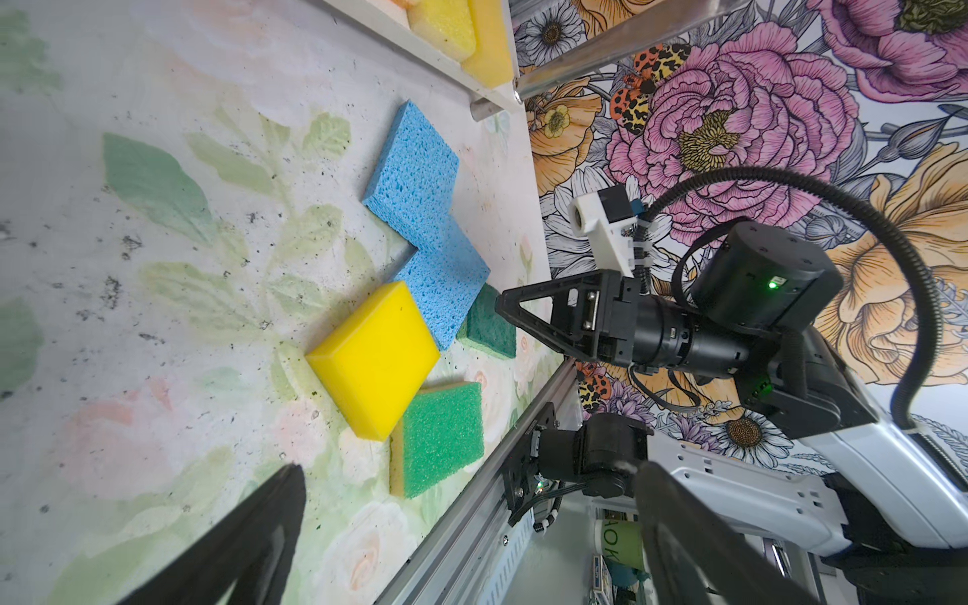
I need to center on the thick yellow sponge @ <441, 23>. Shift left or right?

left

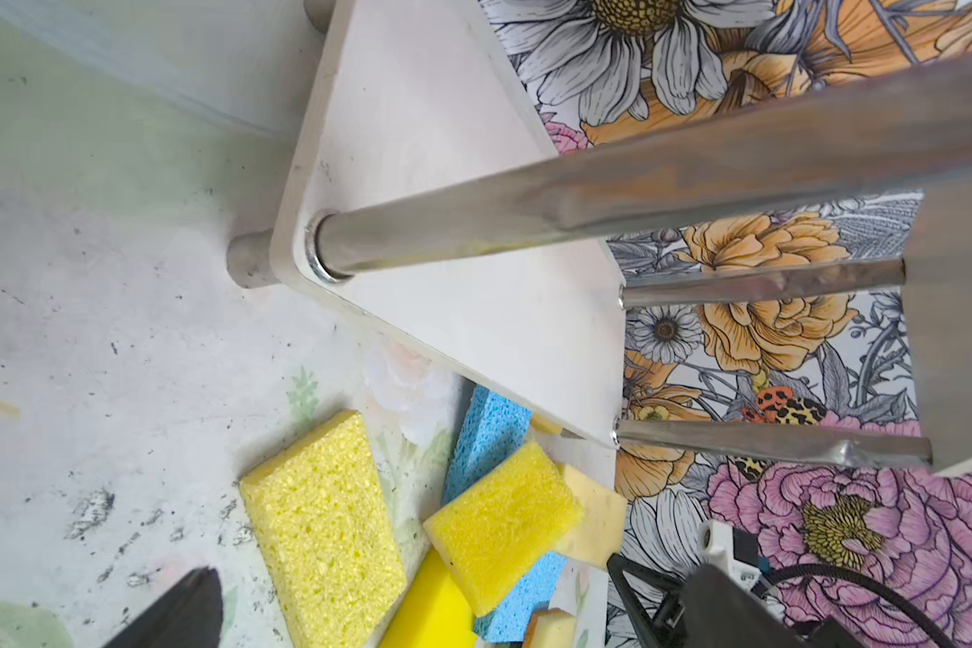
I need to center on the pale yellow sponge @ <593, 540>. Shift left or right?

right

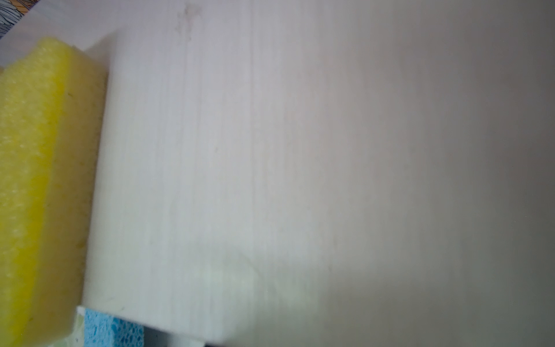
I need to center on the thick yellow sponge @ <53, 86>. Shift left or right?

left

